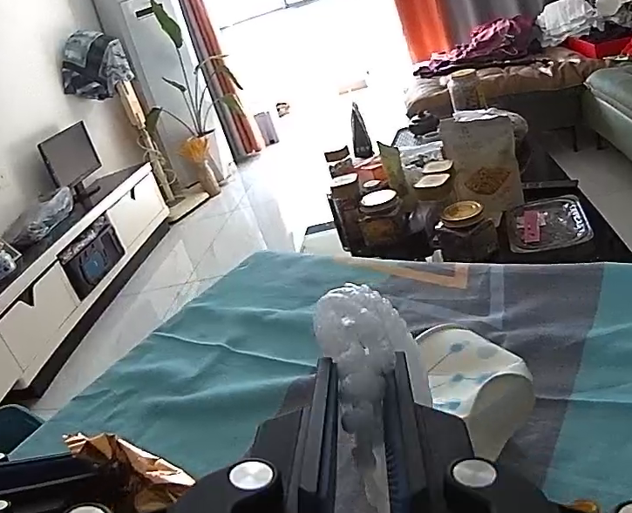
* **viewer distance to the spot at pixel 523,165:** 134.6 centimetres
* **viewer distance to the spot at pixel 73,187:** 276.4 centimetres
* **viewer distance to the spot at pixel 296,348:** 39.3 centimetres
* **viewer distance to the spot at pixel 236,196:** 338.7 centimetres
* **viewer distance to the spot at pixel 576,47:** 239.2 centimetres
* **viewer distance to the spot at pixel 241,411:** 34.7 centimetres
